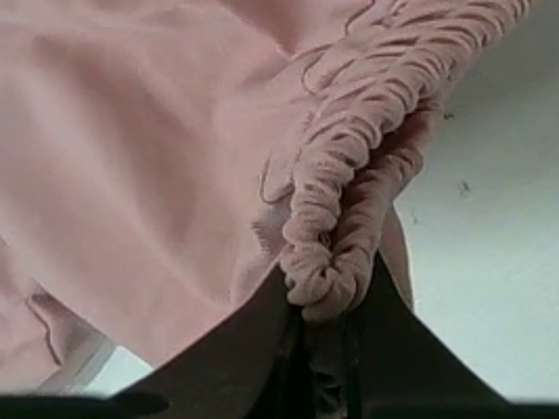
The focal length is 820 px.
Operator: Tell me how far into the scene the spot at pixel (371,277) sits, measured from the camera.
Robot: about 11.9 cm
Operator: distance camera the spot at pixel (292,294)
Robot: about 11.2 cm
Operator: From the camera, how far is the spot at pixel (153,409)?
Robot: about 7.5 cm
Operator: Say which is more distant from the camera: the spot at pixel (82,107) or the spot at pixel (543,298).
Robot: the spot at pixel (543,298)
Operator: How far does the camera sit from the spot at pixel (317,329)?
Robot: about 9.9 cm
Operator: Depth reading at the spot at pixel (248,319)?
Robot: about 10.4 cm
Operator: Kindly provide the distance between the spot at pixel (82,107) and the spot at pixel (543,298).
Robot: about 15.6 cm
